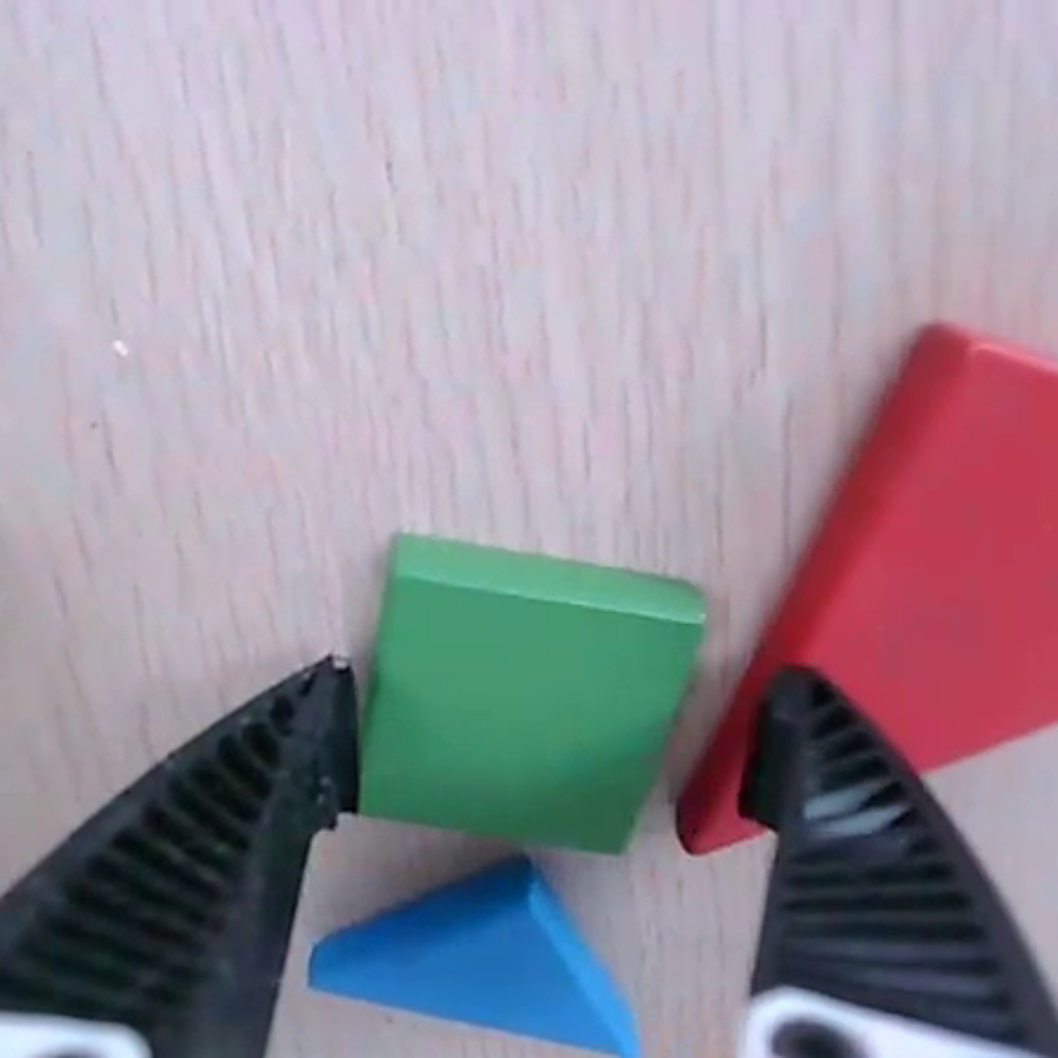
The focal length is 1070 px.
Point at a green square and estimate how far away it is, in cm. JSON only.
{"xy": [530, 671], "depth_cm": 12.3}
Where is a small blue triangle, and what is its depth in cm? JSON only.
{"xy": [487, 950], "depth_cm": 14.0}
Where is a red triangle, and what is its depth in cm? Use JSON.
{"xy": [990, 584], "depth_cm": 11.8}
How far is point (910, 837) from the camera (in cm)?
9.6
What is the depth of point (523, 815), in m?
0.133
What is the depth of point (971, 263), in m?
0.111
